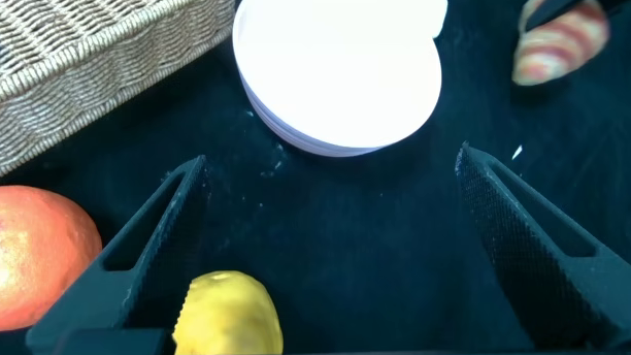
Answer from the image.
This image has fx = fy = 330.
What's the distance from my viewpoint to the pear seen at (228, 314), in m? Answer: 0.165 metres.
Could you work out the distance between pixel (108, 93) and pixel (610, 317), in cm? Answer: 27.2 centimetres.
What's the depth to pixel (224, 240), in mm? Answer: 233 millimetres.
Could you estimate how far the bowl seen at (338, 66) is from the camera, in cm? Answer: 24.9 centimetres.
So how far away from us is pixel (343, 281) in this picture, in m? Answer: 0.246 metres.
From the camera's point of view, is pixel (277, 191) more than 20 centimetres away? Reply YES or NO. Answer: YES.
